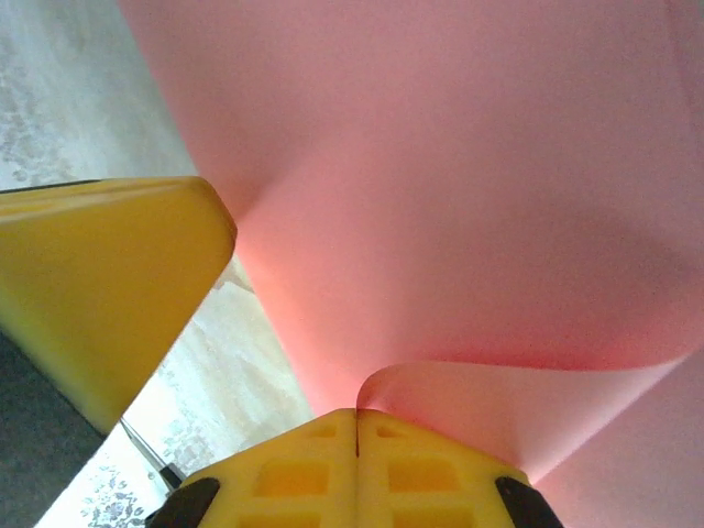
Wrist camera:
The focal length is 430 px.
### Which way must you shift to be aligned with the pink paper at (460, 182): left or right?
a: left b: right
b

### How much should the hand move up or down, in its own frame, to line up with the pink paper at (460, 182)?
a: 2.2 inches down b: 2.2 inches up
b

